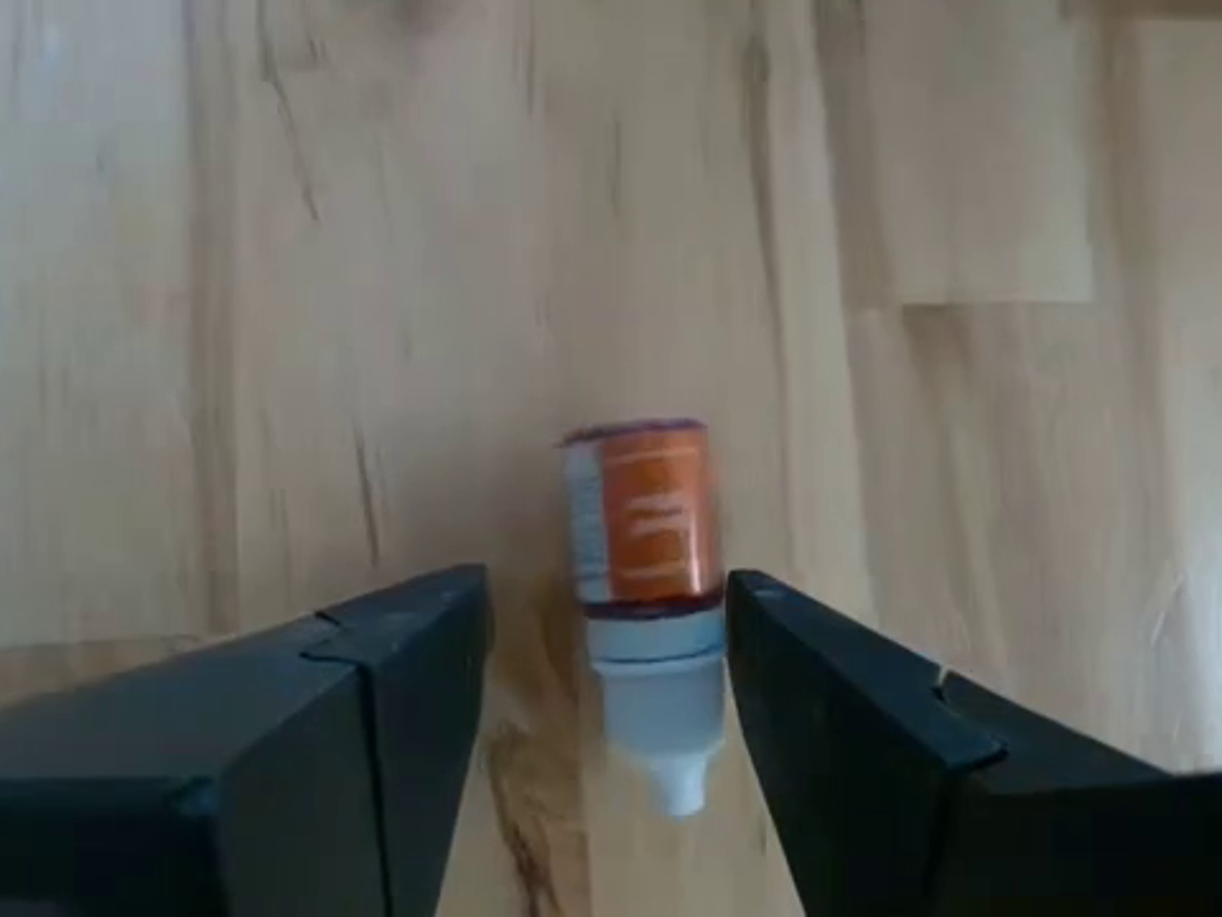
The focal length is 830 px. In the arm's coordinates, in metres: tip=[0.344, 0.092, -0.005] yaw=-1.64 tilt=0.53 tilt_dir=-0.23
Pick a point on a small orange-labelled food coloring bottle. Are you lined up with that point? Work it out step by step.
Small orange-labelled food coloring bottle: pixel (640, 584)
Going straight down, the gripper lands at: (616, 606)
Gap right in the picture ~ 0.002 m
Gap up in the picture ~ 0.003 m
Picture right, in the arm's axes = (cos(yaw), sin(yaw)) = (cos(-1.64), sin(-1.64)) = (-0.069, -0.998)
Picture up, in the arm's axes = (-sin(yaw), cos(yaw)) = (0.998, -0.069)
Move = gap right * picture right + gap up * picture up = 0.002 * (-0.069, -0.998) + 0.003 * (0.998, -0.069) = (0.003, -0.002) m
New position = tip + move = (0.344, 0.092) + (0.003, -0.002) = (0.347, 0.090) m
Length of the move = sqrt(0.003**2 + (-0.002)**2) = 0.004 m
Lined up (within 0.02 m)? 0.004 < 0.02, so yes
